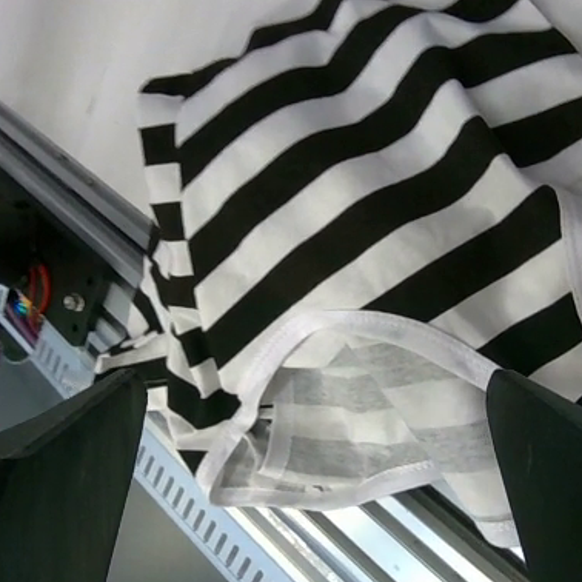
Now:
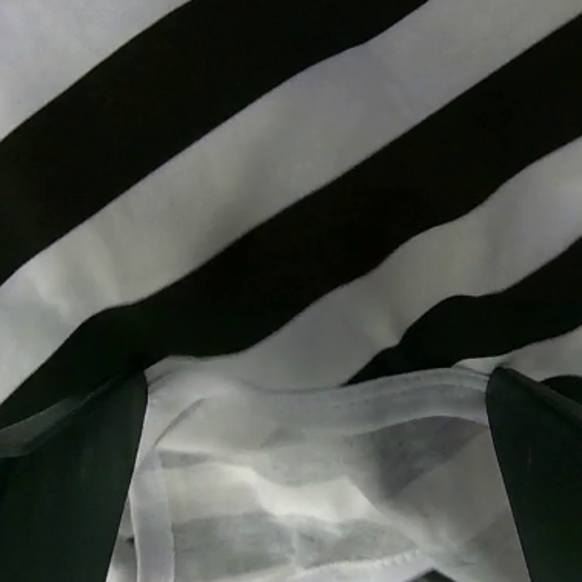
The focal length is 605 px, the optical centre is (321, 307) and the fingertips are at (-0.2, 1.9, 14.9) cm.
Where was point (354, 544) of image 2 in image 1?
[395, 458]
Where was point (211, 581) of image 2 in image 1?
[310, 474]
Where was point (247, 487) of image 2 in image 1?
[341, 423]
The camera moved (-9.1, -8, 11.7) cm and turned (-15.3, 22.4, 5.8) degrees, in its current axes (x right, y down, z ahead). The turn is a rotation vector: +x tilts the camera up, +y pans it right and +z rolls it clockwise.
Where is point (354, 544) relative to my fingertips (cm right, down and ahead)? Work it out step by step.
Match in image 1: (395, 458)
Lens distortion: small
Corrected for the turn = (395, 458) rotated by (15.3, -22.4, -5.8) degrees = (161, 297)
Shift in y = 297 - 544 = -247 px
Pixels from centre = 297 - 307 = -10 px
Depth = (focal length · move down - pixels from centre · move ahead) / shift = (605 · (-8) - (-10) · 11.7) / (-247) = (-4840 - (-117)) / (-247) = -4723 / (-247) = 19.1 cm
Right of the camera = (x - centre x) · depth / focal length = (354 - 321) · 19.1 / 605 = 1.0 cm
Down from the camera = (y - centre y) · depth / focal length = (544 - 307) · 19.1 / 605 = 7.5 cm
From the fingertips = (right, down, depth) - fingertips = (1.0, 7.5, 19.1) - (-0.2, 1.9, 14.9) = (1.2, 5.6, 4.2) cm
Between the fingers? no
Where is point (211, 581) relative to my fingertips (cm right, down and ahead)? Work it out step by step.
Match in image 1: (310, 474)
Lens distortion: small
Corrected for the turn = (310, 474) rotated by (15.3, -22.4, -5.8) degrees = (73, 326)
Shift in y = 326 - 581 = -255 px
Pixels from centre = 326 - 307 = 19 px
Depth = (focal length · move down - pixels from centre · move ahead) / shift = (605 · (-8) - 19 · 11.7) / (-255) = (-4840 - 222.3) / (-255) = -5062.3 / (-255) = 19.9 cm
Right of the camera = (x - centre x) · depth / focal length = (211 - 321) · 19.9 / 605 = -3.6 cm
Down from the camera = (y - centre y) · depth / focal length = (581 - 307) · 19.9 / 605 = 9.0 cm
From the fingertips = (right, down, depth) - fingertips = (-3.6, 9.0, 19.9) - (-0.2, 1.9, 14.9) = (-3.4, 7.1, 5.0) cm
Between the fingers? no
